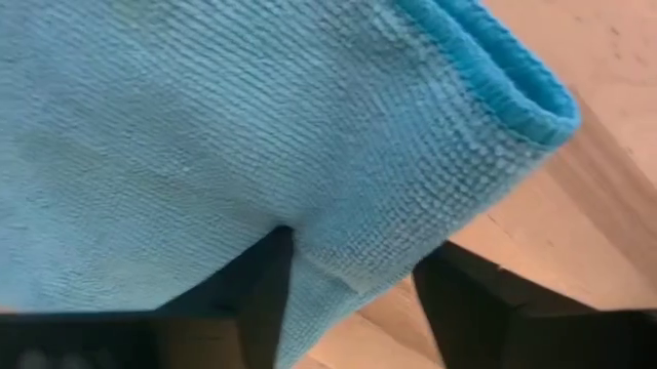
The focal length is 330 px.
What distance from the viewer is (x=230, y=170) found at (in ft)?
0.30

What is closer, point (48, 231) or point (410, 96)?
point (410, 96)

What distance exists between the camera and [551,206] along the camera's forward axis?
0.343ft

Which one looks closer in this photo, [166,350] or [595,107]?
[166,350]

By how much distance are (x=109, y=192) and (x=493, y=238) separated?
0.12 metres

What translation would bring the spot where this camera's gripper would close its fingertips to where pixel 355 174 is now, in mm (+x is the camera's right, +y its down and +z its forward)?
(-3, -21, -21)

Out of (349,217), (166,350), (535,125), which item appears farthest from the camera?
(349,217)

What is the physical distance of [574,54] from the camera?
0.278ft

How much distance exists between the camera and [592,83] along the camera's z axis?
8.7cm

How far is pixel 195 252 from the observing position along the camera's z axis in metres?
0.10

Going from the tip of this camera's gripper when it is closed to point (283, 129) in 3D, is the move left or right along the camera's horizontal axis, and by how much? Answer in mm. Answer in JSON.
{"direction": "left", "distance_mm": 22}

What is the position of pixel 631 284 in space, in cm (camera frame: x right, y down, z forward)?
(10.7, 3.5, 11.7)

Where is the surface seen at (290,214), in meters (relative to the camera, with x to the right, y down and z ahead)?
(-0.011, 0.008, 0.097)

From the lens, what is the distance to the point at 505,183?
7.9 centimetres

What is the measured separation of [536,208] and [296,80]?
0.277ft

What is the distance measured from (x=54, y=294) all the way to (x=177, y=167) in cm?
7.2

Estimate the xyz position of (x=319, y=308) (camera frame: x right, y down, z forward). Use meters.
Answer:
(-0.003, 0.041, 0.111)

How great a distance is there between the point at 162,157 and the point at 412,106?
67 millimetres

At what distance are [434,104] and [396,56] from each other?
0.54 inches

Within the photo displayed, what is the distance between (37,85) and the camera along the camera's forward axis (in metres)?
0.08

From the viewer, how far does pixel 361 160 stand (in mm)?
86

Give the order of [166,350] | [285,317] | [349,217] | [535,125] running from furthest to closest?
[285,317], [349,217], [535,125], [166,350]

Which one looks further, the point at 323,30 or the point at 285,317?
the point at 285,317

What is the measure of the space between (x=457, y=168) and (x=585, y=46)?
47mm

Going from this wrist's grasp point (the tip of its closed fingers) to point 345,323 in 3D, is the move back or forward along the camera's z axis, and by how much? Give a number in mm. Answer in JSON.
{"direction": "forward", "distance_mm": 23}

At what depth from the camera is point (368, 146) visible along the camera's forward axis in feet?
0.28

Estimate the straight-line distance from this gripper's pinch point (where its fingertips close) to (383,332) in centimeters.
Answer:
4.9
